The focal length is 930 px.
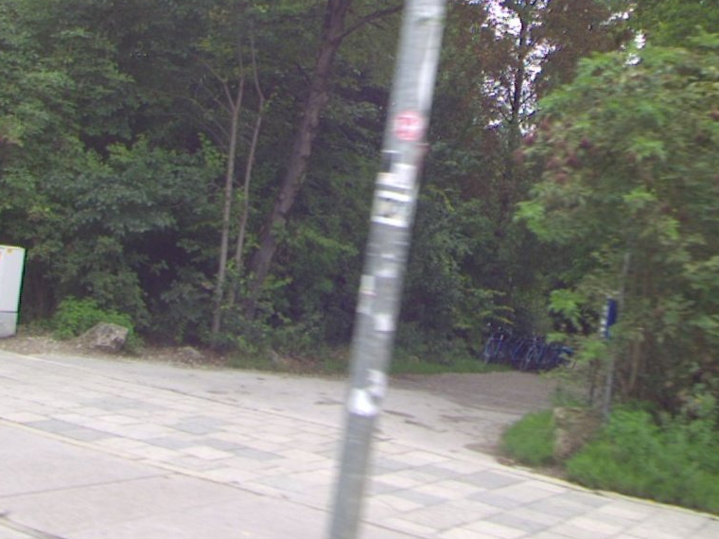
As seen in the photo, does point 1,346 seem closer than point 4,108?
Yes

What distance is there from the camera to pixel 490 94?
102ft

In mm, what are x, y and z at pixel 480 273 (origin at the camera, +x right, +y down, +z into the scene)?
(3595, 108, 27977)

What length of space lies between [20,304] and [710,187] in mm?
8776

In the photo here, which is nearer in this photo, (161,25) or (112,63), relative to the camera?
(112,63)

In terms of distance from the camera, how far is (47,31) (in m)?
14.4

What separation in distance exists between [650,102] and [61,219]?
27.9 feet

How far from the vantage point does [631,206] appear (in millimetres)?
8824

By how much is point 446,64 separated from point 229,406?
6.57m

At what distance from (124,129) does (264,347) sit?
3906mm

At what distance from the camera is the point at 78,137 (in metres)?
13.5

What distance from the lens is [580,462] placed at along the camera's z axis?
789cm

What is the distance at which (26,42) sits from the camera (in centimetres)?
1348

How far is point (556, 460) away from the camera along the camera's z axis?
8394 mm

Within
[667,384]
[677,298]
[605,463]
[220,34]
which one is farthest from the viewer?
[220,34]

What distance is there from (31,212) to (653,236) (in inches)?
339

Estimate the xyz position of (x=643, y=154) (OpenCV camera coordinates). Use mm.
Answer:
(2424, -943, 7983)

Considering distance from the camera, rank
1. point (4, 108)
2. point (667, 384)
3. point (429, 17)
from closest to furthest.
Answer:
1. point (429, 17)
2. point (667, 384)
3. point (4, 108)

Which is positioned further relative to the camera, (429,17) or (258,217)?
(258,217)

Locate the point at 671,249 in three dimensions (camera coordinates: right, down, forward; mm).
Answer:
(2939, -184, 8829)

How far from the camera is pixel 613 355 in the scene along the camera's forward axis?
8.80 m

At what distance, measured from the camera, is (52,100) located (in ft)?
43.5

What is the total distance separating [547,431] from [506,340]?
18074 mm
